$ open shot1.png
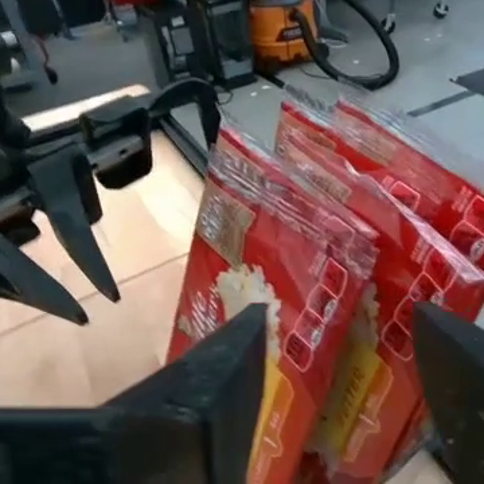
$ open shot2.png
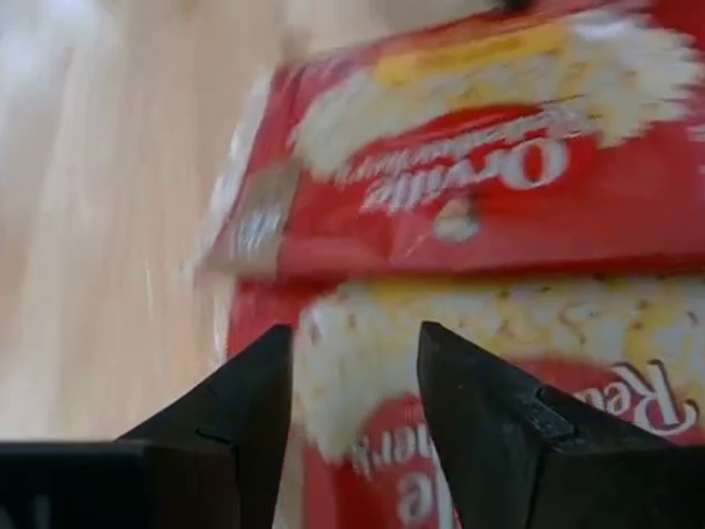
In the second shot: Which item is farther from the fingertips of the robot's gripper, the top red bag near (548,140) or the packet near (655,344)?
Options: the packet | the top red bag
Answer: the top red bag
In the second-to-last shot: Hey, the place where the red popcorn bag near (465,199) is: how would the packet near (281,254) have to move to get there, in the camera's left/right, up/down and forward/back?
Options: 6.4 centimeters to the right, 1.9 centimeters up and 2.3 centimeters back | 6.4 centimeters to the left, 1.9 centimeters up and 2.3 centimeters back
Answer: 6.4 centimeters to the right, 1.9 centimeters up and 2.3 centimeters back
